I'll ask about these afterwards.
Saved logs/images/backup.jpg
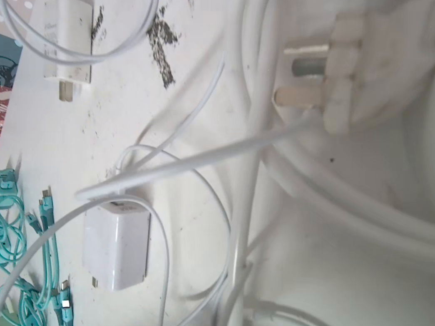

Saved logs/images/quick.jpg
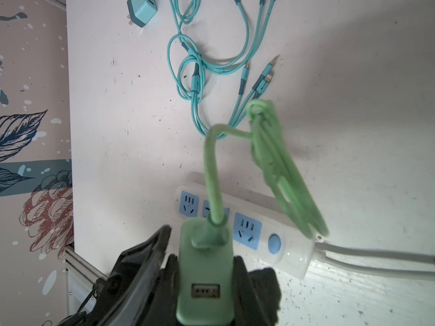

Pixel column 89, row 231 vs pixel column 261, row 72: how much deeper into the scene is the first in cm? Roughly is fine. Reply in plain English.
Approximately 26cm.

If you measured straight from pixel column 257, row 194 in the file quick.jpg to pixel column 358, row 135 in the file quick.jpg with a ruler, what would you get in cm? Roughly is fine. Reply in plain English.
It's about 12cm.

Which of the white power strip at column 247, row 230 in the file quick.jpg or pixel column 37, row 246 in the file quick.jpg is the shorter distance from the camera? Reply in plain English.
Pretty sure it's the white power strip at column 247, row 230 in the file quick.jpg.

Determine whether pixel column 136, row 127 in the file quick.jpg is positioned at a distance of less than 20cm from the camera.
nope

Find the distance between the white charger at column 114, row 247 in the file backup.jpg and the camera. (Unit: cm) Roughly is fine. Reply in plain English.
Roughly 17cm from the viewpoint.

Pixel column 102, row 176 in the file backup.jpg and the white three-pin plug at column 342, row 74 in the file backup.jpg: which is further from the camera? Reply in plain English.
I'd go with pixel column 102, row 176 in the file backup.jpg.

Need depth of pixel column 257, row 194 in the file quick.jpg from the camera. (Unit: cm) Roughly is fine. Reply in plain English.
Depth: 25cm.

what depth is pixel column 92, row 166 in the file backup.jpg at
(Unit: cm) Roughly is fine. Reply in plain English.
Roughly 25cm from the viewpoint.

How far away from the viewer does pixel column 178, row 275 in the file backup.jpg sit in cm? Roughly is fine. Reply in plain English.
Its depth is about 17cm.

